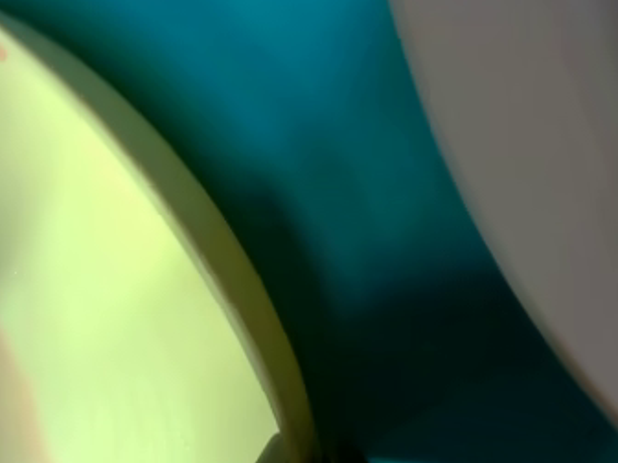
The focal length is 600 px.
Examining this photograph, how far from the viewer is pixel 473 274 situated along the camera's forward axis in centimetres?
8.8

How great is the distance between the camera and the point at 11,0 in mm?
111

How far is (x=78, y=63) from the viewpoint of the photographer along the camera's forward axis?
0.344 ft

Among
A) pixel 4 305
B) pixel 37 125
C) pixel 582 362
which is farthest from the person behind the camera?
pixel 4 305

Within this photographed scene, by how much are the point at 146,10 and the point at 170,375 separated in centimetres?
6.5

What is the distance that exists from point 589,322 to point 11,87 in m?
0.102

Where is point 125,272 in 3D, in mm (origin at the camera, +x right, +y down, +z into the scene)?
(-34, 8, 110)

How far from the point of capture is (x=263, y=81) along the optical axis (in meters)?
0.094

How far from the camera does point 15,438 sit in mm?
144

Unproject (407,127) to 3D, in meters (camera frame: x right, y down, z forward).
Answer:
(0.014, -0.015, 0.086)

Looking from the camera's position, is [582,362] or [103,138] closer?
[582,362]

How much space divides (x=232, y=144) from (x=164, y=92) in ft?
0.051

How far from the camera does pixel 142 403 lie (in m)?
0.119

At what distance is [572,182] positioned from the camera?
6.2cm

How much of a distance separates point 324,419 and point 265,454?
0.028 metres

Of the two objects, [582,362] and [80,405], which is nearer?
[582,362]

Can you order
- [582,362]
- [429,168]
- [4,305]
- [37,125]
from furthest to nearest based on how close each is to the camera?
[4,305]
[37,125]
[429,168]
[582,362]

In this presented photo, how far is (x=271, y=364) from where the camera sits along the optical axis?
9.7 cm

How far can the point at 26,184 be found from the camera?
11.5 cm

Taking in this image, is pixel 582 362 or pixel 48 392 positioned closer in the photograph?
pixel 582 362

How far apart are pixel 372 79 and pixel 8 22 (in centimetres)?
6.8

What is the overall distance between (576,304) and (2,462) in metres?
0.146

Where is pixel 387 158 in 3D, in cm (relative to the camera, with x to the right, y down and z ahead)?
(1.2, -1.1, 8.9)
